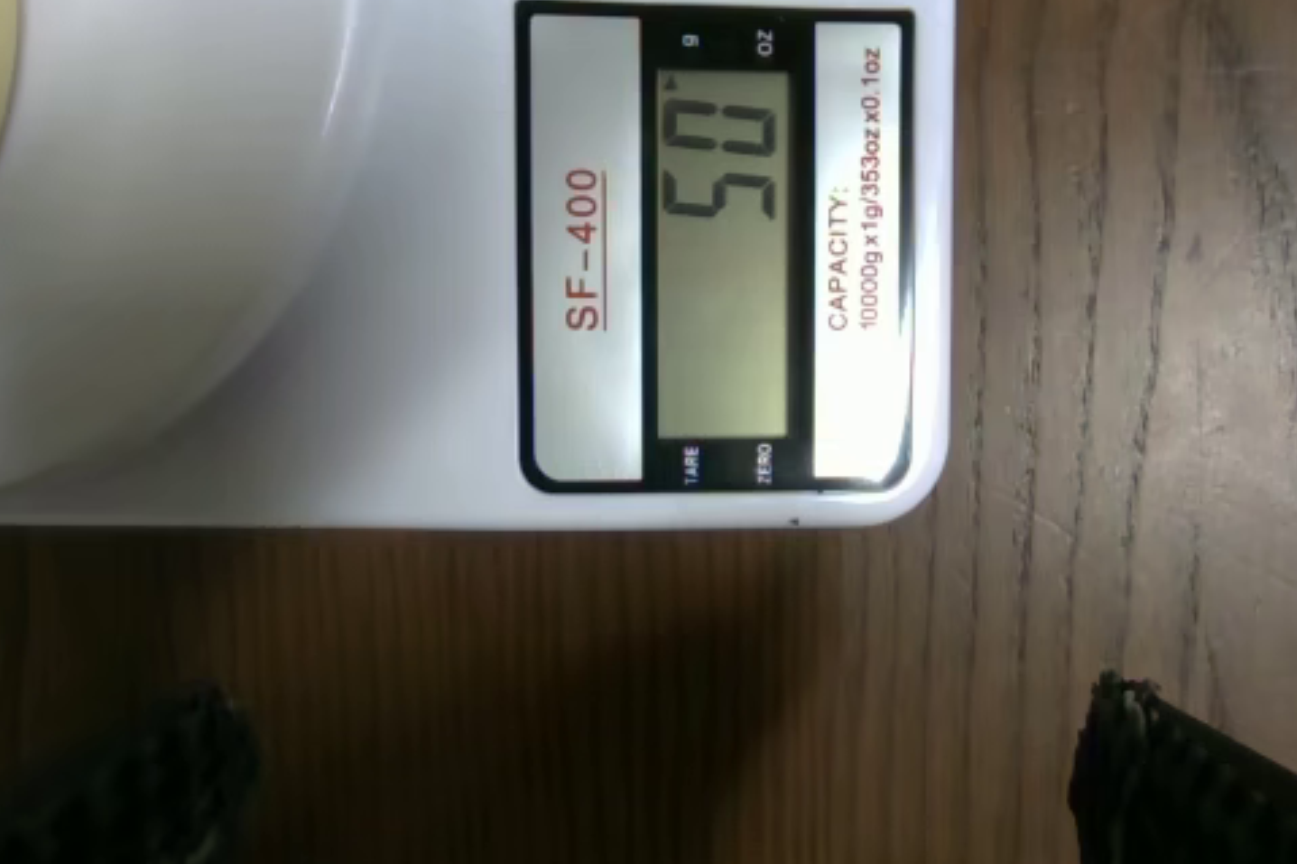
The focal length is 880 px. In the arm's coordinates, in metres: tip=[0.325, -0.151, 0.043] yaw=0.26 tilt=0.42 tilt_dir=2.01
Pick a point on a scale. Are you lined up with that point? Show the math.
Scale: pixel (537, 291)
Going straight down, the gripper lands at: (692, 618)
Gap right in the picture ≈ -0.020 m
Gap up in the picture ≈ 0.052 m
Picture right, in the arm's axes = (cos(yaw), sin(yaw)) = (cos(0.26), sin(0.26)) = (0.966, 0.257)
Picture up, in the arm's axes = (-sin(yaw), cos(yaw)) = (-0.257, 0.966)
Move = gap right · picture right + gap up · picture up = -0.020 · (0.966, 0.257) + 0.052 · (-0.257, 0.966) = (-0.033, 0.045) m
New position = tip + move = (0.325, -0.151) + (-0.033, 0.045) = (0.292, -0.106) m
Length of the move = √((-0.033)² + 0.045²) = 0.056 m
Lined up (within 0.02 m)? 0.056 ≥ 0.02, so no
